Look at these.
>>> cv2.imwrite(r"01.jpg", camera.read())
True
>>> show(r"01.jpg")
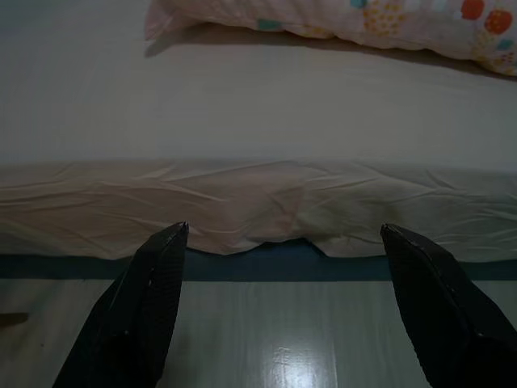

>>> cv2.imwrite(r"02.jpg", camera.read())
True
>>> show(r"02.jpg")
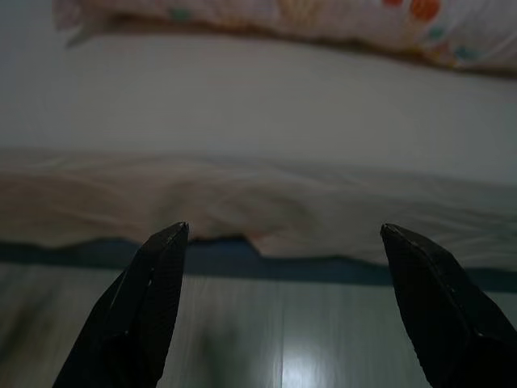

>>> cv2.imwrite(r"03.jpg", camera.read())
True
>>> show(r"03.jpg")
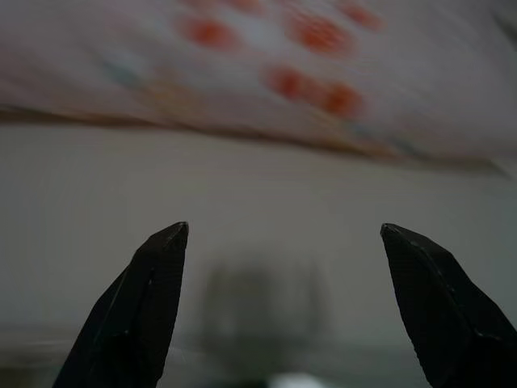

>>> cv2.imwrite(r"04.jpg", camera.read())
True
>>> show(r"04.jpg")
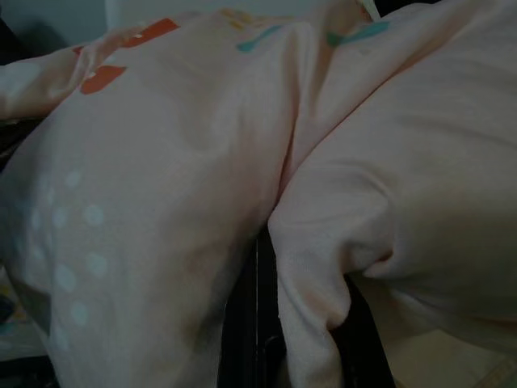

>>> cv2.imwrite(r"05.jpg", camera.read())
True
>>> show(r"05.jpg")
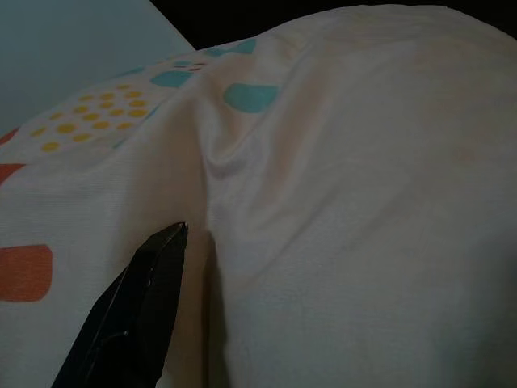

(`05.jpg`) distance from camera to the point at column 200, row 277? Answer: Roughly 0.112 meters from the viewpoint.
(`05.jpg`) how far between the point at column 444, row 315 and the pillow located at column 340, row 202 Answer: The distance is about 0.038 meters.
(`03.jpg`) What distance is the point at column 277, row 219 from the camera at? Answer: About 0.300 meters from the camera.
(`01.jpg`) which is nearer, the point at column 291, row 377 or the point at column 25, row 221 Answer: Pretty sure it's the point at column 25, row 221.
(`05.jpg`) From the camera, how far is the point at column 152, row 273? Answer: About 0.083 meters.
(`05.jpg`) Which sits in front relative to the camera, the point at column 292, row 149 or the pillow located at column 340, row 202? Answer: It's the pillow located at column 340, row 202.
